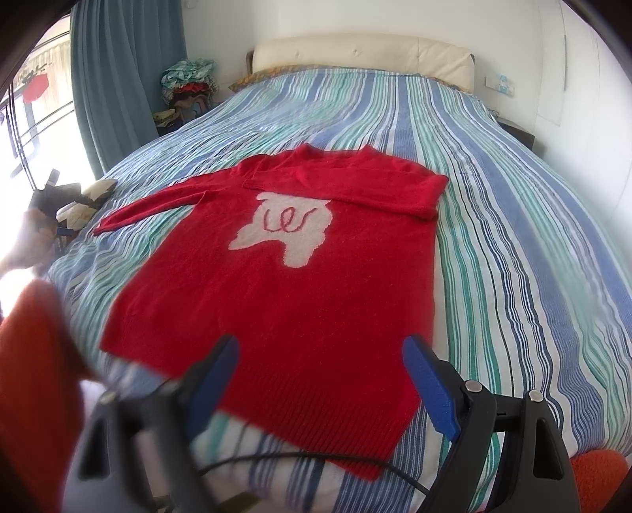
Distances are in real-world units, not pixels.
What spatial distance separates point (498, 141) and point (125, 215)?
1.132m

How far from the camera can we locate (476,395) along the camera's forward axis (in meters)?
0.062

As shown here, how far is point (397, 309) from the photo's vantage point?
8.06 inches

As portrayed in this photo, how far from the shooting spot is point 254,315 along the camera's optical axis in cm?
20.8

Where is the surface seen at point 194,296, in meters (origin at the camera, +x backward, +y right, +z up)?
(-0.227, -0.127, -0.028)

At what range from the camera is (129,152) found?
1314mm

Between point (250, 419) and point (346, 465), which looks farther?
point (250, 419)

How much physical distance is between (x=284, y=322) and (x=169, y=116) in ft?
7.948

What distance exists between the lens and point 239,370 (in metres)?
0.171

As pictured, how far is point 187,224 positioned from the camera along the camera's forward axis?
1.064 feet

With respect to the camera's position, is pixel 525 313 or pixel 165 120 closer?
pixel 525 313

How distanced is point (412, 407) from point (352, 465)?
0.191 ft

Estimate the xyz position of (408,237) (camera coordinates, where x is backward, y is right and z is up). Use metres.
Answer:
(-0.267, 0.104, 0.037)

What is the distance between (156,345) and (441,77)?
1.903 m

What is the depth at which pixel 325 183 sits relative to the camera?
36.8 cm

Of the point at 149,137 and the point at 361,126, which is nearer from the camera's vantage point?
the point at 361,126

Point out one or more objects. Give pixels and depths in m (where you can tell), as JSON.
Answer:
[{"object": "black cable", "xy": [300, 454]}, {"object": "small red sweater", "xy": [292, 292], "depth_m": 0.225}, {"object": "cream headboard", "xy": [363, 59]}, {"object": "blue curtain", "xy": [126, 66]}]

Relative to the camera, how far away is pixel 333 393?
6.20 inches
